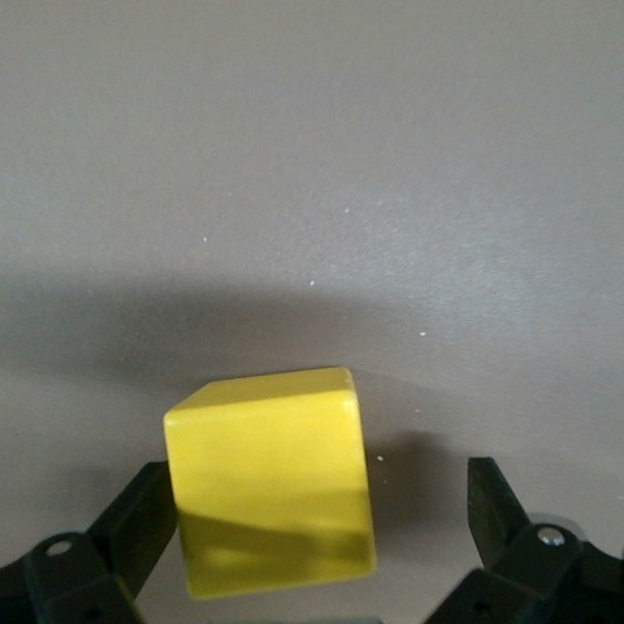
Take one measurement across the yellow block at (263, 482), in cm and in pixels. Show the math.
Physical size ≈ 5.1 cm
Opposite edges: (173, 495), (367, 469)
Apparent size = sqrt((367 - 173)^2 + (495 - 469)^2) = 196 px
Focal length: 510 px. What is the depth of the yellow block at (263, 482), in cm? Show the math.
Depth = focal length * physical size / apparent size = 510 * 5.1 / 196 = 13.3 cm
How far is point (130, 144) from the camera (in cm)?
17.5
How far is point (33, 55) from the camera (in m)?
0.174
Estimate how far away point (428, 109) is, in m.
0.180
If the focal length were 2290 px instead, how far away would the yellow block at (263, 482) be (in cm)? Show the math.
Depth = focal length * physical size / apparent size = 2290 * 5.1 / 196 = 59.6 cm
